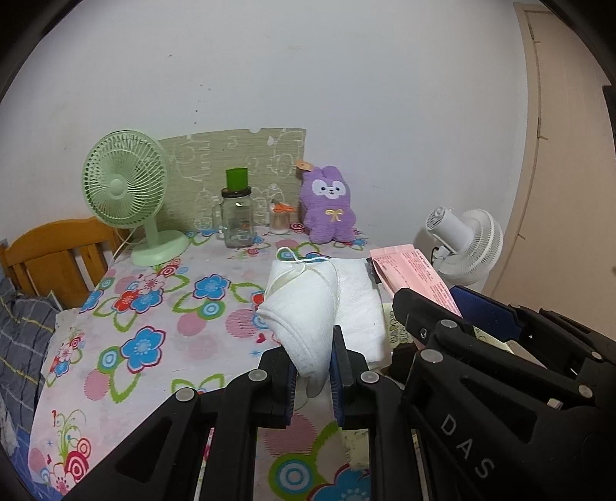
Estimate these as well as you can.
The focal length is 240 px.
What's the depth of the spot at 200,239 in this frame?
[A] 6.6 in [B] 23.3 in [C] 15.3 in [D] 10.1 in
[B]
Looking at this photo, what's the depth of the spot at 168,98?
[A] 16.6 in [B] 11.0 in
[A]
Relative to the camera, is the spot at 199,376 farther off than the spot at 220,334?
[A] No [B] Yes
[A]
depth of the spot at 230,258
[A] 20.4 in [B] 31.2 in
[A]
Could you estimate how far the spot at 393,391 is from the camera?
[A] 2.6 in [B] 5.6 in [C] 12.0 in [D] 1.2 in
[A]
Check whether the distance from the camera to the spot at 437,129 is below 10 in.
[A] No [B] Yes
[A]
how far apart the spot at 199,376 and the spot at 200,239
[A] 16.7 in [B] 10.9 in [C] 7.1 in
[A]
